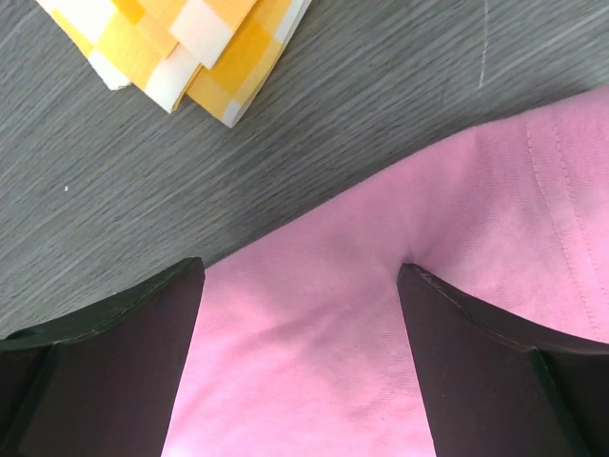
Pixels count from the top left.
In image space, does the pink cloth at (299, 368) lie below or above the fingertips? below
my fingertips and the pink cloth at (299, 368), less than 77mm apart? yes
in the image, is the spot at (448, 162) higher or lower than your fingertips higher
